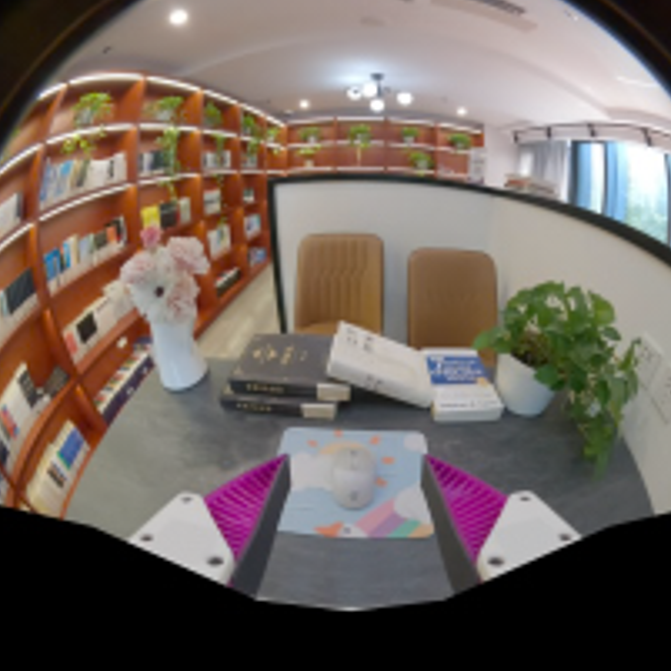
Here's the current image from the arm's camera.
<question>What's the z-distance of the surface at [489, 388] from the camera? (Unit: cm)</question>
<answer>53.0 cm</answer>
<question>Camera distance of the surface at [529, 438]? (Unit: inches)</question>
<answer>17.3 in</answer>
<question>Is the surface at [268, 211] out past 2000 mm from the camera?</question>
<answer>No</answer>
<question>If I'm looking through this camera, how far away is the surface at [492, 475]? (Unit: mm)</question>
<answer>389 mm</answer>
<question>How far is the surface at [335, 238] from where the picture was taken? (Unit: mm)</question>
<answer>1312 mm</answer>
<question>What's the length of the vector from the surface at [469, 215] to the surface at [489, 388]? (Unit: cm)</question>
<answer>107.0 cm</answer>
